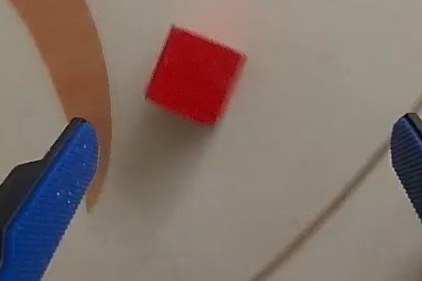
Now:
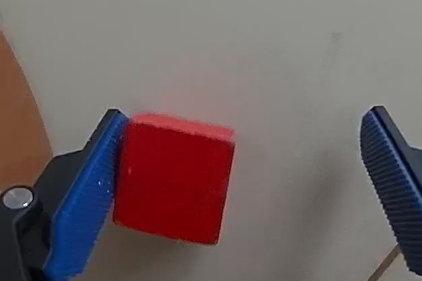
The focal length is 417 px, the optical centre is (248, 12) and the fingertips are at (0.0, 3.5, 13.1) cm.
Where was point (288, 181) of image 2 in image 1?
[284, 99]
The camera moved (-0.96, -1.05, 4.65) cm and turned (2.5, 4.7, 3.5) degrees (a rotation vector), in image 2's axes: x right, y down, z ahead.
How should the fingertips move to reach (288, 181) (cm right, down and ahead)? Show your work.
In image 1: (284, 99)
Lens distortion: too large to triangulate
Estimated depth: about 12.6 cm
Right of the camera: about 1.3 cm
Down from the camera: about 5.4 cm
From the fingertips = (right, down, depth) - fingertips = (1.3, 5.4, 12.6) - (0.0, 3.5, 13.1) = (1.3, 1.9, -0.5) cm
Between the fingers? maybe
